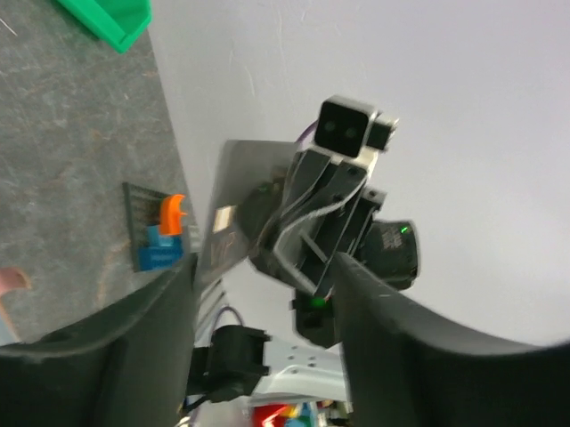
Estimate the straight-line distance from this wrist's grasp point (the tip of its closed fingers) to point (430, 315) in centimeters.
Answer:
7.3

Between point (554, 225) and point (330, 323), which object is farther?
point (554, 225)

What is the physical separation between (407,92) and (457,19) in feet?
0.465

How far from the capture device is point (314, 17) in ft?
2.300

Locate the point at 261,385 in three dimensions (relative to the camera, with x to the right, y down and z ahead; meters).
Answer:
(-0.031, 0.218, 0.485)

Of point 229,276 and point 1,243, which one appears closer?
point 1,243

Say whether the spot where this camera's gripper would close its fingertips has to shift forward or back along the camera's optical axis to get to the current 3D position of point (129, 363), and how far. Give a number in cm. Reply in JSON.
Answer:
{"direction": "back", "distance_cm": 7.6}

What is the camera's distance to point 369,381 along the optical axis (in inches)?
3.82

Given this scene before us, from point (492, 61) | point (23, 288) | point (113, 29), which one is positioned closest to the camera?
point (23, 288)

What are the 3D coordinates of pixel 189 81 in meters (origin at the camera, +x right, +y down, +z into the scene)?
(-0.188, -0.259, 0.748)

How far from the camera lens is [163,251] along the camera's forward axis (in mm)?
550

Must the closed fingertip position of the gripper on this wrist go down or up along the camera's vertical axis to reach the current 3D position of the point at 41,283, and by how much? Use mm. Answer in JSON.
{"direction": "down", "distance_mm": 49}

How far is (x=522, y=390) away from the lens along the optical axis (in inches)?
1.76

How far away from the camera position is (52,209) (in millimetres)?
395

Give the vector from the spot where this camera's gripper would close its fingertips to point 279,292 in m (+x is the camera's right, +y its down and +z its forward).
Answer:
(-0.006, 0.149, 0.671)

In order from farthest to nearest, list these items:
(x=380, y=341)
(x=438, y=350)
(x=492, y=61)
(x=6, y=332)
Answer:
(x=492, y=61), (x=6, y=332), (x=380, y=341), (x=438, y=350)

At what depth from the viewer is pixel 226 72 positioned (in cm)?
73.8

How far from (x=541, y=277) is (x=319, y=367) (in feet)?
1.650

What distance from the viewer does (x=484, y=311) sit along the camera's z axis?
0.769 metres

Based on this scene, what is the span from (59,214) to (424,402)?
1.408 ft

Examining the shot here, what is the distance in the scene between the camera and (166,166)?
0.680m

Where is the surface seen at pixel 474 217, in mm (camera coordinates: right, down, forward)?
(352, 8, 731)

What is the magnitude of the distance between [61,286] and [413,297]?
62.7 centimetres

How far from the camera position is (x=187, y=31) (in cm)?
73.1

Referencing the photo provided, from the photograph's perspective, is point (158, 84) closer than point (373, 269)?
No

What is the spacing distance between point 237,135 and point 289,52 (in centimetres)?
18.3
